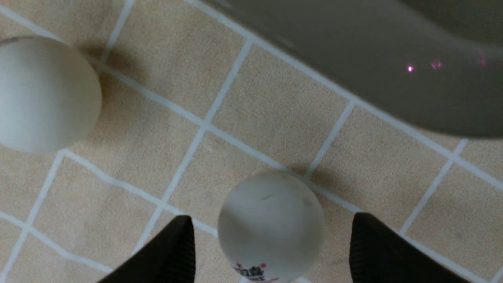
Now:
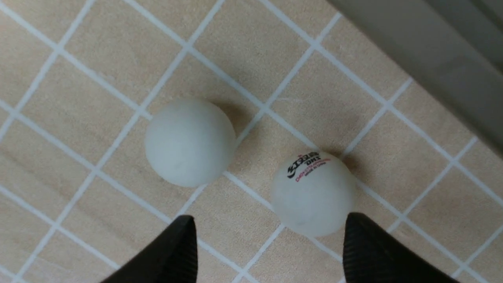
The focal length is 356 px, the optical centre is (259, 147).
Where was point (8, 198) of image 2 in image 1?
out of view
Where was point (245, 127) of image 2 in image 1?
out of view
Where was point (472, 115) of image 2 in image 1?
moved
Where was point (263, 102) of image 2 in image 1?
out of view
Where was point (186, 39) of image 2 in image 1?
out of view
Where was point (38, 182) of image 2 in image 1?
out of view
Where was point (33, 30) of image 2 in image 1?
out of view
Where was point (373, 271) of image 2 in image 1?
on the gripper
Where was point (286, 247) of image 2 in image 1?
[68, 187]
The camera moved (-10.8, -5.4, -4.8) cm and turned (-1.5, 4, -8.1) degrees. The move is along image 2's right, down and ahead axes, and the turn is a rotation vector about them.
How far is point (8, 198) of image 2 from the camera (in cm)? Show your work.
Same point in image 1: out of view, so can't triangulate
Estimated depth ≈ 18.4 cm
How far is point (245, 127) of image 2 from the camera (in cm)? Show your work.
Same point in image 1: out of view, so can't triangulate
Estimated depth ≈ 18.0 cm
